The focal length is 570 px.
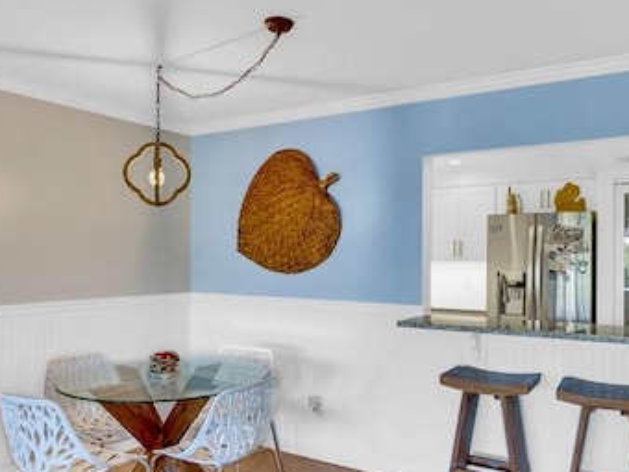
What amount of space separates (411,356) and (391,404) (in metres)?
0.35

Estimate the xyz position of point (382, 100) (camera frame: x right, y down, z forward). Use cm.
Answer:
(43, -83, 351)

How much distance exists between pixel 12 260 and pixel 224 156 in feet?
5.18

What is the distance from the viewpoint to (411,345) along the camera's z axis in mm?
3331

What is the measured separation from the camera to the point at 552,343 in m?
2.88

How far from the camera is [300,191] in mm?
3836

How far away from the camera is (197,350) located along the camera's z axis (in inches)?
174

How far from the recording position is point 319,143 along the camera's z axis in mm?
3791

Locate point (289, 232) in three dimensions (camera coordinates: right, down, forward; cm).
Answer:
(-16, -2, 392)

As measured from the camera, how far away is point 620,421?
266cm

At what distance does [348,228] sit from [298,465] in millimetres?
1567

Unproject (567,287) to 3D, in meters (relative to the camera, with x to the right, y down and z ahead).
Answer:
(2.28, 0.47, 4.91)

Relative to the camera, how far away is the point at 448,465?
3.15 metres

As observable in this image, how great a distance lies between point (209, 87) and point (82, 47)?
777 mm

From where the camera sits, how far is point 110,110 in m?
3.91

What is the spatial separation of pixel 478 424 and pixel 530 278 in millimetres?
2330

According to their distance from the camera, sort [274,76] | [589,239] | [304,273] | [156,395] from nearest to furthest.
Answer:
1. [156,395]
2. [274,76]
3. [304,273]
4. [589,239]

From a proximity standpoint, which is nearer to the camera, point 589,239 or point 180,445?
point 180,445

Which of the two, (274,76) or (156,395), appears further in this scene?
(274,76)

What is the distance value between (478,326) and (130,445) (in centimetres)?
223

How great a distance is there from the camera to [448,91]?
10.7ft

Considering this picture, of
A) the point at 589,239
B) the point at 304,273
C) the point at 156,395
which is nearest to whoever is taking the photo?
the point at 156,395

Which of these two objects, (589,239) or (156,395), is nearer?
(156,395)
